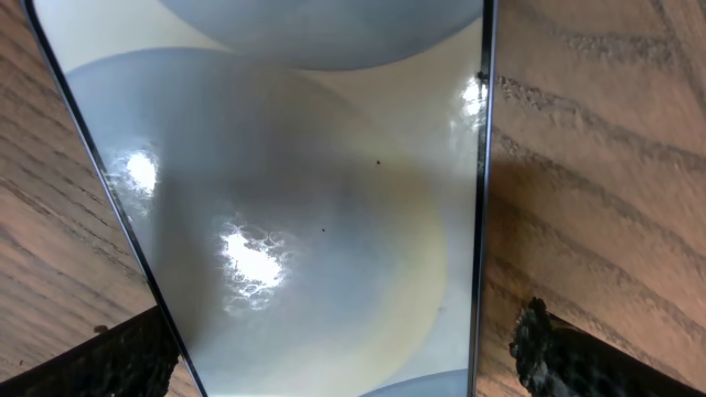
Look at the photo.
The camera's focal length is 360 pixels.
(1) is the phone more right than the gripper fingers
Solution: no
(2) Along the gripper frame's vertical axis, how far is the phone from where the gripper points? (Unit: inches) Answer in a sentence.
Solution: The phone is 2.2 inches up.
